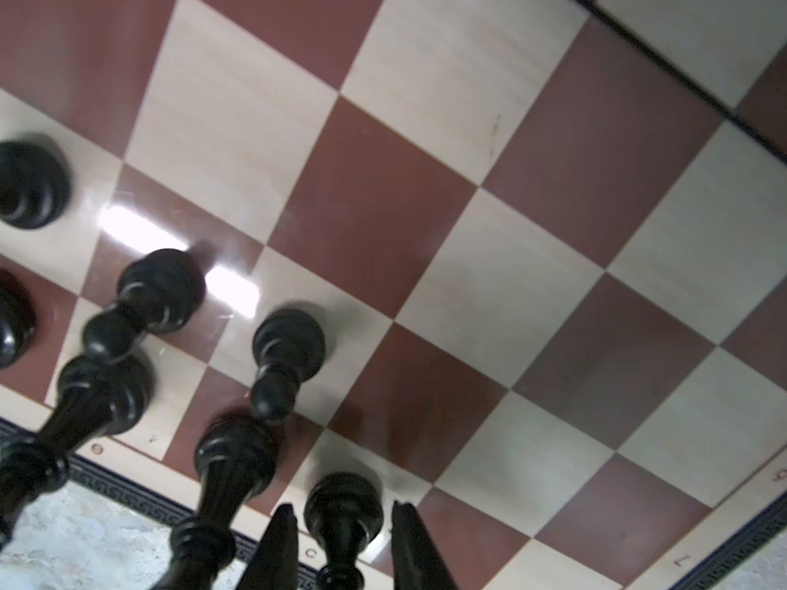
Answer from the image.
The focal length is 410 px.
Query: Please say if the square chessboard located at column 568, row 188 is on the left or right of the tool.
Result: right
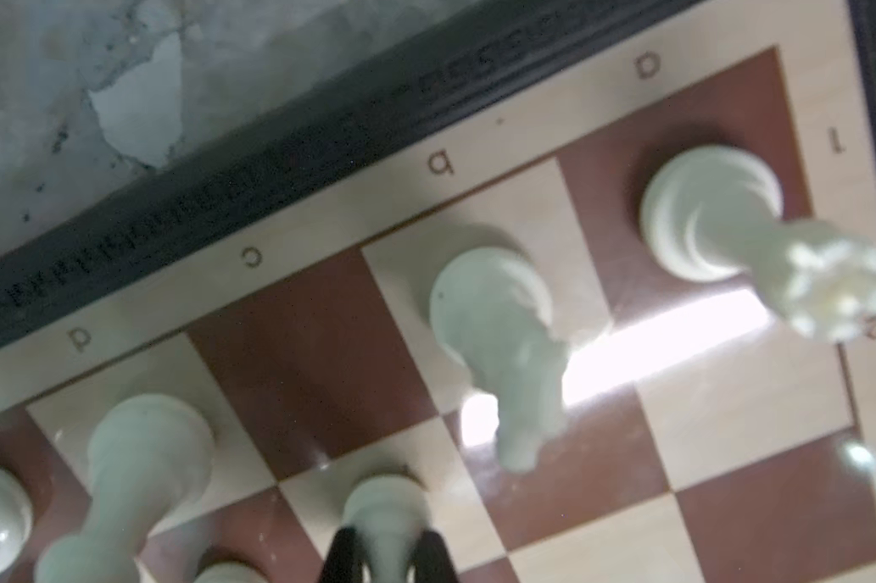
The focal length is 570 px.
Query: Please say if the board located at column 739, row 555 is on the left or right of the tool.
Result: right
